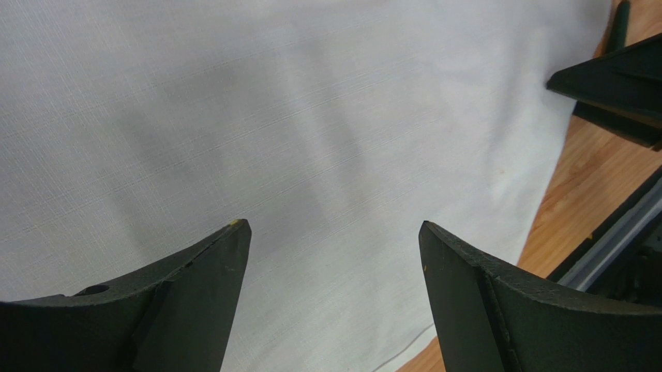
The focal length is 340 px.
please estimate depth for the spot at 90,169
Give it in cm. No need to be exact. 15 cm
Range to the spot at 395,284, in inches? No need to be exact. 9 in
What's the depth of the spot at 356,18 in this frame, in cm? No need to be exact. 21 cm
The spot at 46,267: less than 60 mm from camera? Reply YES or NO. NO
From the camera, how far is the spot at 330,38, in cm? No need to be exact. 20 cm
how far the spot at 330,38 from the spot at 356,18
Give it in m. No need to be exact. 0.02 m
